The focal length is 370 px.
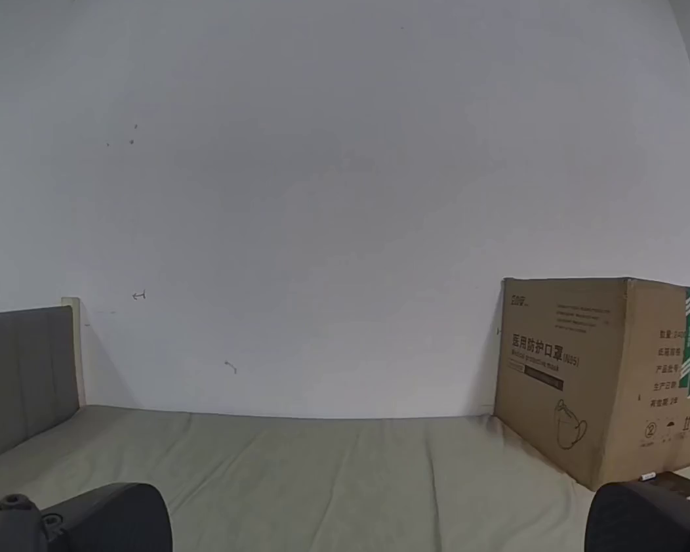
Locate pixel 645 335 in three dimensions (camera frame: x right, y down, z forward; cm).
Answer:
(65.2, 11.6, 62.8)

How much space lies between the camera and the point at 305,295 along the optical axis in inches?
46.61

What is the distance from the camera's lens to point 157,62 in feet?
3.84

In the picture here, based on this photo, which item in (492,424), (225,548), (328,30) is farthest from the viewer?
(328,30)

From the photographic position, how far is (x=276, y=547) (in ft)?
1.62

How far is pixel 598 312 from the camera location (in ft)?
2.38

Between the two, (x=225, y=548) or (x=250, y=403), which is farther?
(x=250, y=403)

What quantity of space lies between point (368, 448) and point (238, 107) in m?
1.16

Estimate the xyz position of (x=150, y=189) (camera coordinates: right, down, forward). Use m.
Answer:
(-0.666, -0.306, 1.159)

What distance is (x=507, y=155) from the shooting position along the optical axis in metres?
1.23

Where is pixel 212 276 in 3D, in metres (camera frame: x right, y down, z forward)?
(-0.431, -0.003, 1.166)

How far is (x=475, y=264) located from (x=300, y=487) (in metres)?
0.90

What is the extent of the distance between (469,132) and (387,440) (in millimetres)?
1063

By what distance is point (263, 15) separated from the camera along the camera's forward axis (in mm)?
1201

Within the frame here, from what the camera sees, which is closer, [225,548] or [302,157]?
[225,548]

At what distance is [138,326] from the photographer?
1142 millimetres

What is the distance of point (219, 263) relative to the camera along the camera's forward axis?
116.9 centimetres

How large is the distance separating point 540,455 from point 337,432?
1.926ft

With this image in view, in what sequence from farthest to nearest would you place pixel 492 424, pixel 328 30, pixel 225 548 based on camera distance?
pixel 328 30, pixel 492 424, pixel 225 548

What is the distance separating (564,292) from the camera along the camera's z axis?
2.871 ft

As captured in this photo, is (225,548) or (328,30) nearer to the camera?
(225,548)

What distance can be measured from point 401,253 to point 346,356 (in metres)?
0.38

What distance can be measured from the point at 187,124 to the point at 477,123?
1019 mm
